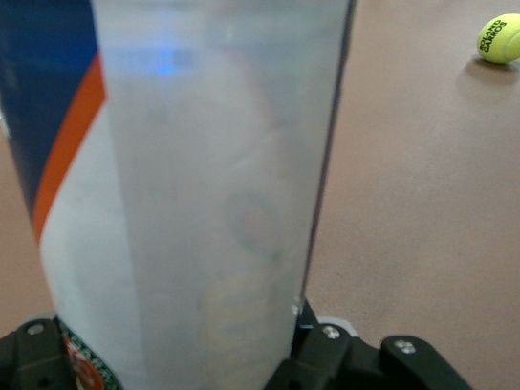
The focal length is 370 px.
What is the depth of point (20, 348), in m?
0.097
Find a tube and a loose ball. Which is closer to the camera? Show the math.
Tube: pixel (185, 170), depth ≈ 7.3 cm
Loose ball: pixel (499, 38), depth ≈ 51.1 cm
Compare the depths: 7.3 < 51.1
Closer: tube
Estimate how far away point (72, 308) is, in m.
0.095
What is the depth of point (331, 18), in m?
0.074
